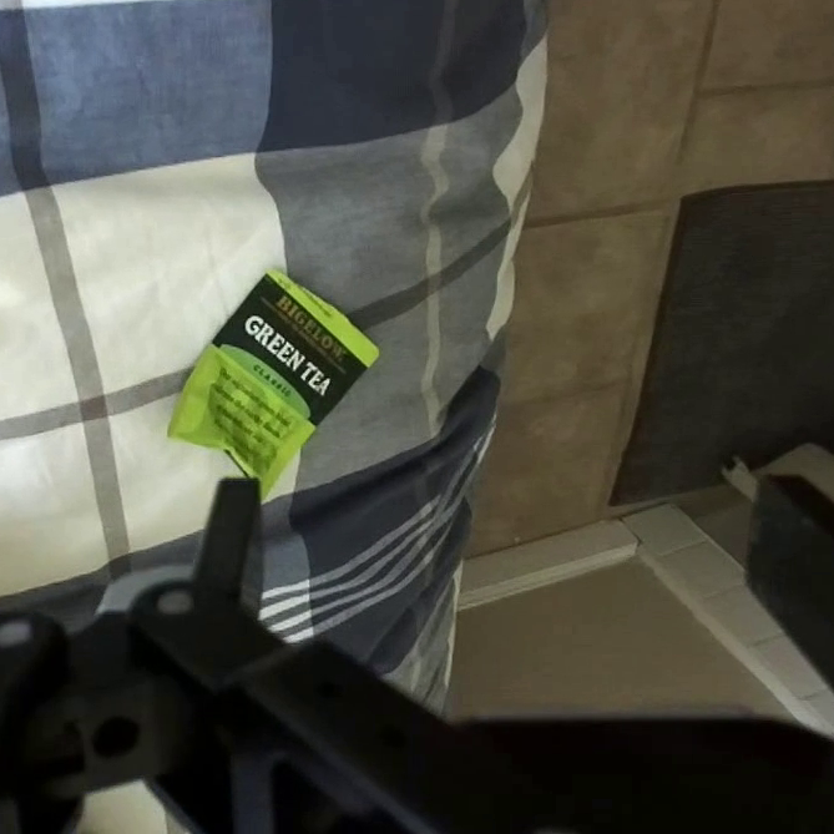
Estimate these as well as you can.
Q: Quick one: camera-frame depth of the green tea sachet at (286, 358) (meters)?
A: 0.35 meters
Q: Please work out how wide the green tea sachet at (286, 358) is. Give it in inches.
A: 3 inches
